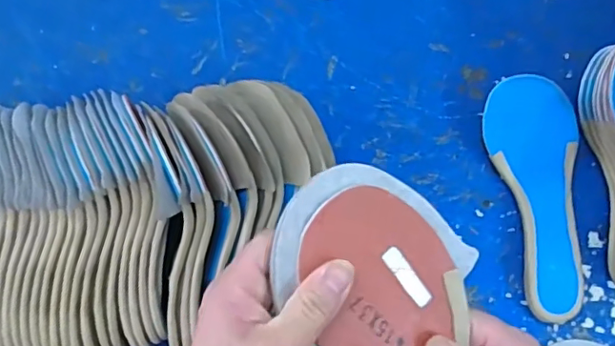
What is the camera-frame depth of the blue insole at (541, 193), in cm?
51.1
